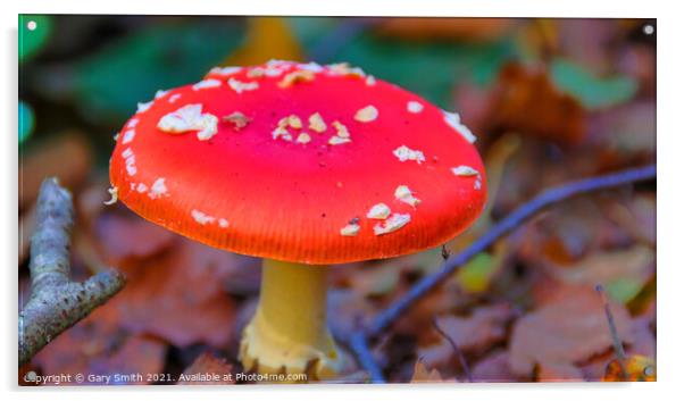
- The fly agaric mushroom: how wide? A rough figure will do.
- 117 mm
- Which is farther from the spot the photo was taken from, the stick on ground at (480, 247) or the fly agaric mushroom?
- the stick on ground
- How far is it from the fly agaric mushroom at (298, 184) over to the stick on ground at (480, 247)? A rough figure will do.
- 109 mm
